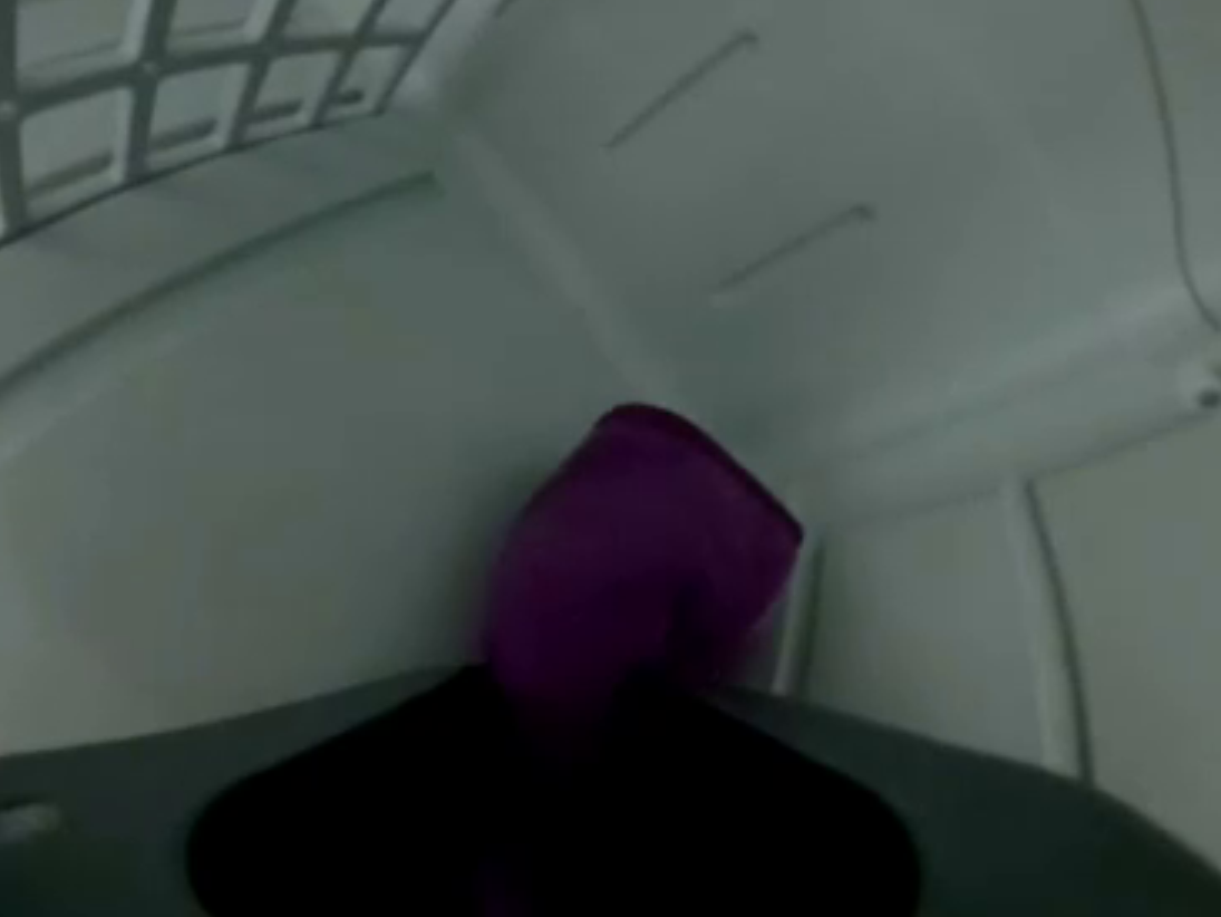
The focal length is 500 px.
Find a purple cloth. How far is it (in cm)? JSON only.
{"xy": [633, 547], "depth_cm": 10.3}
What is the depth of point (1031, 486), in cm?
10.9
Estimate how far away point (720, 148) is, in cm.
14.0
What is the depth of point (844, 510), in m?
0.16
